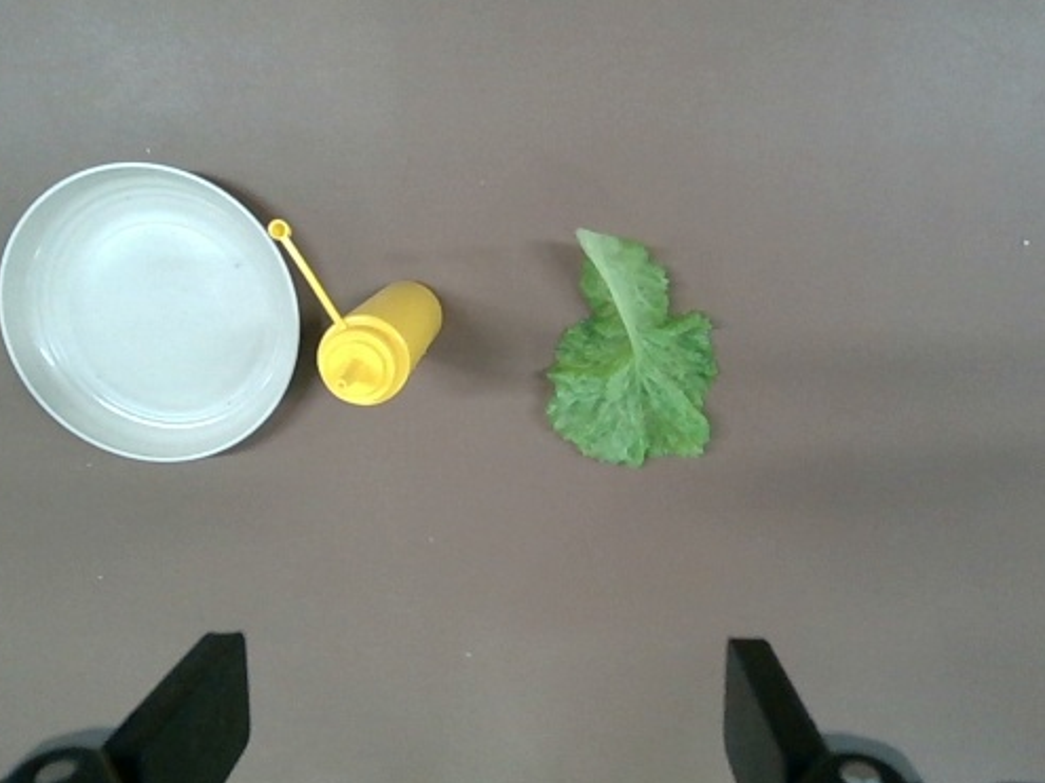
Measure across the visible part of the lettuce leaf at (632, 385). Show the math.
True size ≈ 13.9 cm
Opposite edges: (616, 462), (659, 264)
Size in the image = sqrt((659 - 616)^2 + (462 - 264)^2) = 203 px
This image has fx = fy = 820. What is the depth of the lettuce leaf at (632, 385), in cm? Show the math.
Depth = focal length * true size / size in the image = 820 * 13.9 / 203 = 56.1 cm
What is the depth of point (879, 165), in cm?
52.9
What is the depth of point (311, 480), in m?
0.580
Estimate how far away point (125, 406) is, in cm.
56.0
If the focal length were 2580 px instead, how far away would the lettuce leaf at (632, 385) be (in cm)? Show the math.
Depth = focal length * true size / size in the image = 2580 * 13.9 / 203 = 176.7 cm
